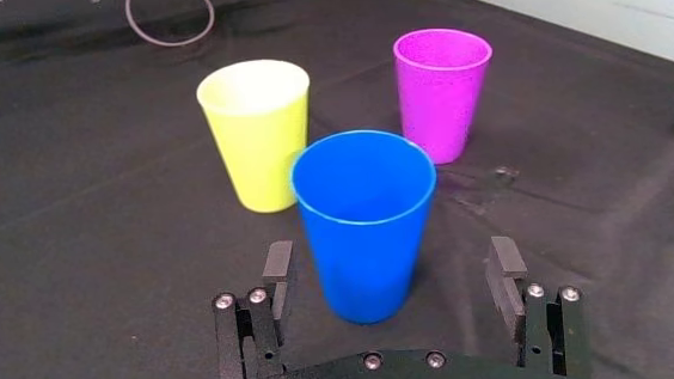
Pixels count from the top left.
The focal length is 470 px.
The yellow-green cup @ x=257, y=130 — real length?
Approximately 0.096 m.
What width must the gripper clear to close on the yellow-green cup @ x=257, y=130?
Around 0.054 m across.
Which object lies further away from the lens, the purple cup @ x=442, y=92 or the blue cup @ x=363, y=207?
Looks like the purple cup.
